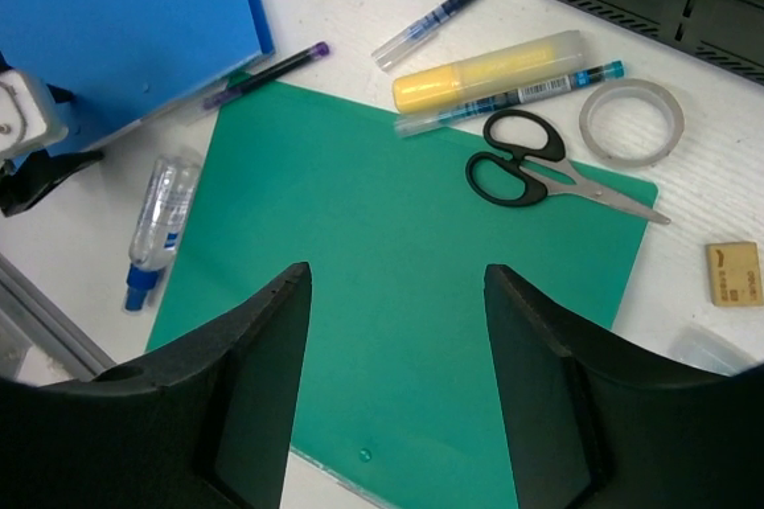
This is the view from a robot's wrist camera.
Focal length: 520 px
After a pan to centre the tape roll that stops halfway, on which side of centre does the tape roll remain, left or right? Right
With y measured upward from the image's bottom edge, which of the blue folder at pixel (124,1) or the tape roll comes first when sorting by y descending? The blue folder
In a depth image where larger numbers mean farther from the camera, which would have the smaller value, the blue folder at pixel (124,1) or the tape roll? The tape roll
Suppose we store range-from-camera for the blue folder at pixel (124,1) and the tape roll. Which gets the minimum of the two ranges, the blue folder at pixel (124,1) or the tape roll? The tape roll
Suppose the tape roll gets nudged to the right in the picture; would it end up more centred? No
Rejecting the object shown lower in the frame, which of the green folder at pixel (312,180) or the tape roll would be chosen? The tape roll
